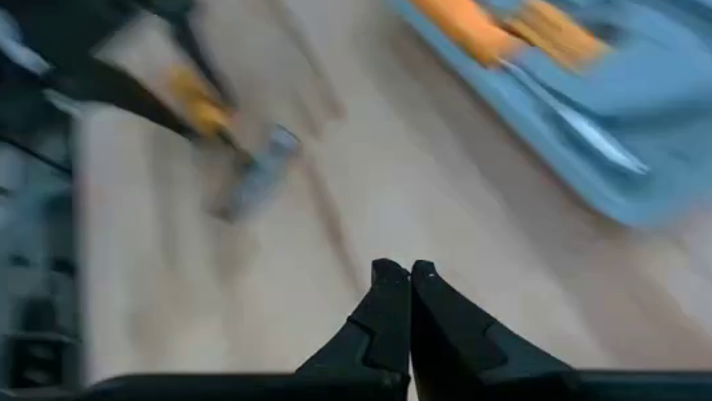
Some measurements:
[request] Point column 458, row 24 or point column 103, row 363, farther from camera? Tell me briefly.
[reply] Point column 103, row 363, by depth.
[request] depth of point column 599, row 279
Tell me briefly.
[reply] Approximately 16.0 cm.
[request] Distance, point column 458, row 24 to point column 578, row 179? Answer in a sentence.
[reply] It comes to 9.7 cm.
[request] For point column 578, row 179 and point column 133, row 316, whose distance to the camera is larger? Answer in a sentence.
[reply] The more distant is point column 133, row 316.
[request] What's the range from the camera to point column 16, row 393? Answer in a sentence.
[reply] It's about 28.3 cm away.
